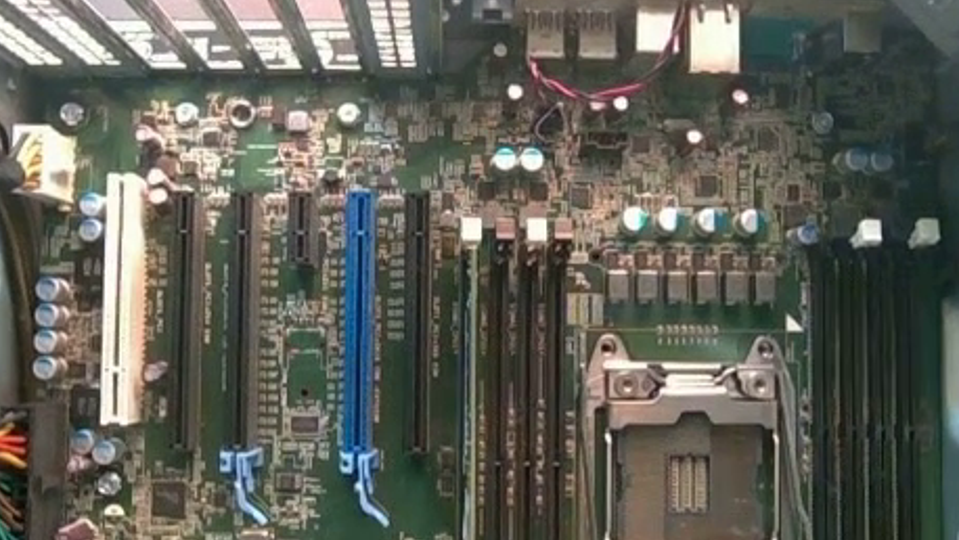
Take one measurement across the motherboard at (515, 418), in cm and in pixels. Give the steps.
Real size ≈ 30.9 cm
Opposite edges: (71, 427), (938, 410)
Size in pixels = √((938 - 71)² + (427 - 410)²) = 867 px
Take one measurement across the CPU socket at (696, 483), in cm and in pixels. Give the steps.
Real size ≈ 7.2 cm
Opposite edges: (581, 482), (786, 484)
Size in pixels = √((786 - 581)² + (484 - 482)²) = 205 px
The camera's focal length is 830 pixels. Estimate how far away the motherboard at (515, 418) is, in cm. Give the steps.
Distance = focal length · real size / size in pixels = 830 · 30.9 / 867 = 29.6 cm
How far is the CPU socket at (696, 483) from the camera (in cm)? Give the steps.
Distance = focal length · real size / size in pixels = 830 · 7.2 / 205 = 29.2 cm
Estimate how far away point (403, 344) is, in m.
0.294
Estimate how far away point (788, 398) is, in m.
0.293
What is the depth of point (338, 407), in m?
0.293
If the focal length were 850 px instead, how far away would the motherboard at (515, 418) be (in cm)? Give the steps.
Distance = focal length · real size / size in pixels = 850 · 30.9 / 867 = 30.3 cm
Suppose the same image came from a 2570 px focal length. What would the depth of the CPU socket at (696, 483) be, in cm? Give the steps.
Distance = focal length · real size / size in pixels = 2570 · 7.2 / 205 = 90.3 cm
